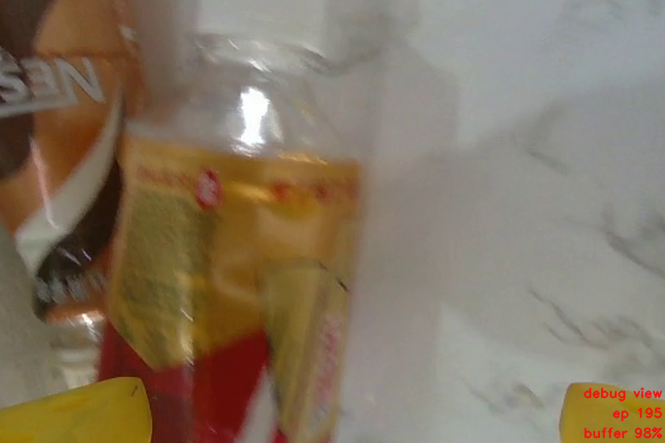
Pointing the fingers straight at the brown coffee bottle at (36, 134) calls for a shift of 0.086 m to the left and 0.036 m up.
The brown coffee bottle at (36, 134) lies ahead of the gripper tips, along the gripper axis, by 0.058 m.
